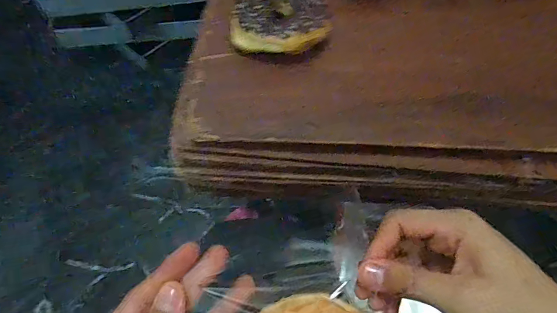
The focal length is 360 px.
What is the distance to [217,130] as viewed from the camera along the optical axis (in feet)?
1.10

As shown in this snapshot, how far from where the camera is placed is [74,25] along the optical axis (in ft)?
2.87

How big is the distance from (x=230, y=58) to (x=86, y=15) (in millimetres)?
698

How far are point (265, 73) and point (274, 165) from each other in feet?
0.32

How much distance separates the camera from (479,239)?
22.2 cm

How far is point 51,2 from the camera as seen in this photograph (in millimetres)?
825

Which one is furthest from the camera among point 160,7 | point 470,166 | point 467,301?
point 160,7

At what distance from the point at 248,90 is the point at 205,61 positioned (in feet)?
0.18

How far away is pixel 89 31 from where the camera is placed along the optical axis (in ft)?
2.93

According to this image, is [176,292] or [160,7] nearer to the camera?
[176,292]

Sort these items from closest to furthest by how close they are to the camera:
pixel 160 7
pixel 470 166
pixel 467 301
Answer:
1. pixel 467 301
2. pixel 470 166
3. pixel 160 7

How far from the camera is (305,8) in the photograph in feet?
1.16

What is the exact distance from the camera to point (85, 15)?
86.8 cm

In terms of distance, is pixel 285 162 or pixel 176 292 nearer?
pixel 176 292

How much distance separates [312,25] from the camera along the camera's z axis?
1.136ft

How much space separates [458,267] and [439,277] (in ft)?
0.06

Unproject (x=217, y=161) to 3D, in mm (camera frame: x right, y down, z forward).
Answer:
(-59, 4, 344)

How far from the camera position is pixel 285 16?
0.35m

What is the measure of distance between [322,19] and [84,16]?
29.95 inches

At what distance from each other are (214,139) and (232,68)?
0.274ft

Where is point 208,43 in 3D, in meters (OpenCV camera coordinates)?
(-0.076, -0.123, 0.385)

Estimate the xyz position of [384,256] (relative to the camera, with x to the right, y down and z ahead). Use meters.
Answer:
(0.073, 0.069, 0.249)
